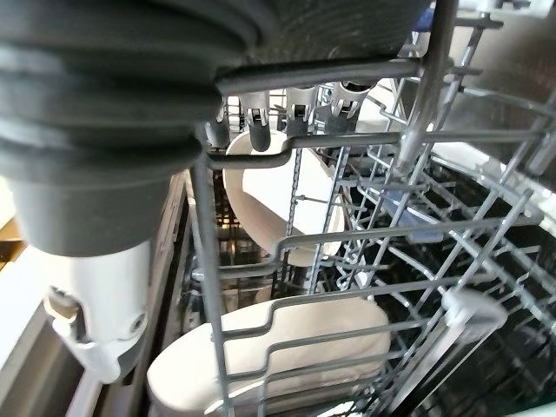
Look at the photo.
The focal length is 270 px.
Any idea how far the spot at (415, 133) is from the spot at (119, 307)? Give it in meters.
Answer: Around 0.103 meters, point to point.
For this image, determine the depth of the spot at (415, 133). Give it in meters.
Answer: About 0.087 meters from the camera.
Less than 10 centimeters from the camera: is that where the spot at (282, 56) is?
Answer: yes
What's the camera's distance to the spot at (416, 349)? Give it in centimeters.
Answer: It's 17.8 centimeters away.
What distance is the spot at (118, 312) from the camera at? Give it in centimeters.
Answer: Close to 7.8 centimeters.
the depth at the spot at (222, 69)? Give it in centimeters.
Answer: It's about 6.2 centimeters away.
